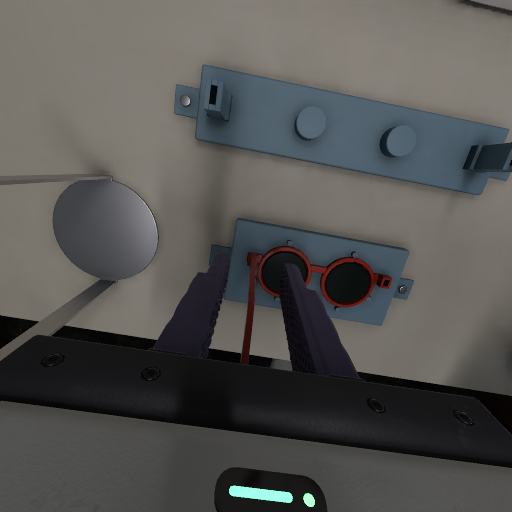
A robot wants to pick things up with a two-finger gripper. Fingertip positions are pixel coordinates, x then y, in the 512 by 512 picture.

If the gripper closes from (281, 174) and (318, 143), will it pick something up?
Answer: No

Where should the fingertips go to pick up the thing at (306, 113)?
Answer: [[290, 103], [325, 146]]

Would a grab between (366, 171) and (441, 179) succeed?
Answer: No

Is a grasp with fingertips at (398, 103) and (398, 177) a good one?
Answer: Yes

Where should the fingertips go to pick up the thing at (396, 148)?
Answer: [[393, 113], [398, 168]]

